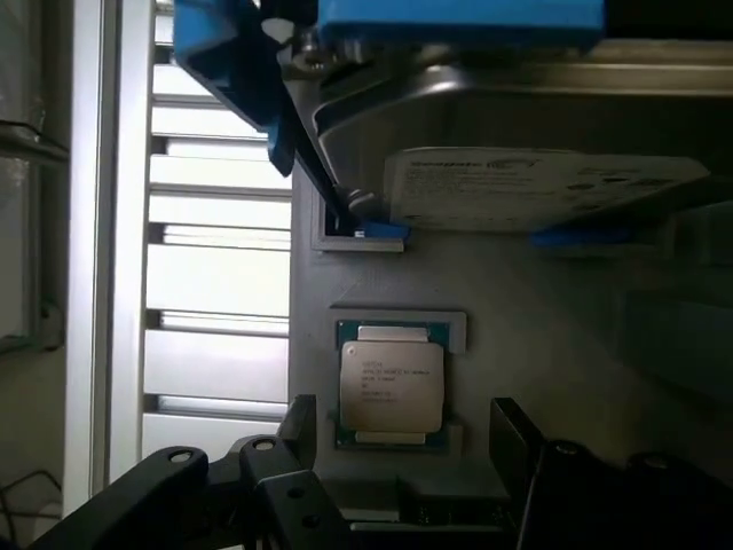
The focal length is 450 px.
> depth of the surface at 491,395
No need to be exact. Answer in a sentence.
The photo places the surface at 491,395 at a depth of 19 cm.
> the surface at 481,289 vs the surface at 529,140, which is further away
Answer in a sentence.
Comparing the surface at 529,140 and the surface at 481,289, the more distant object is the surface at 481,289.
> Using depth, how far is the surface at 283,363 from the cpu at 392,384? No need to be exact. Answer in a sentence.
The surface at 283,363 and the cpu at 392,384 sit about 5 cm from each other.
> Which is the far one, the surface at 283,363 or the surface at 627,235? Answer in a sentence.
Of the surface at 283,363 and the surface at 627,235, the one sitting further away is the surface at 283,363.
